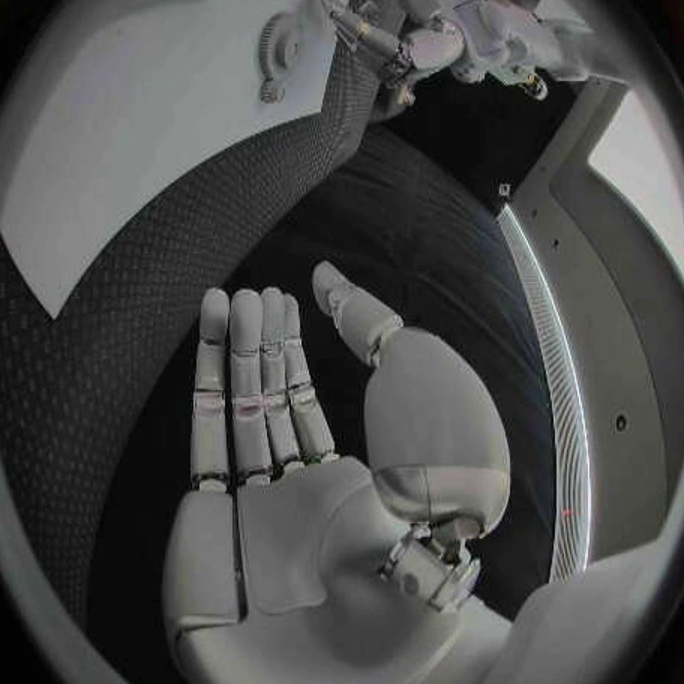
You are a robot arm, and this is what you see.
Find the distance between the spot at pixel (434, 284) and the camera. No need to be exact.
It's roughly 36 inches from the lens.
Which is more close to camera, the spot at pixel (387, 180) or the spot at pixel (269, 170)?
The spot at pixel (269, 170) is closer.
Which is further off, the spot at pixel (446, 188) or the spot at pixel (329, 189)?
The spot at pixel (446, 188) is further.
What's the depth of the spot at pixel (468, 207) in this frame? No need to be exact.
Close to 62 inches.
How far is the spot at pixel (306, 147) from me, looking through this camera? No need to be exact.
11 inches, roughly.
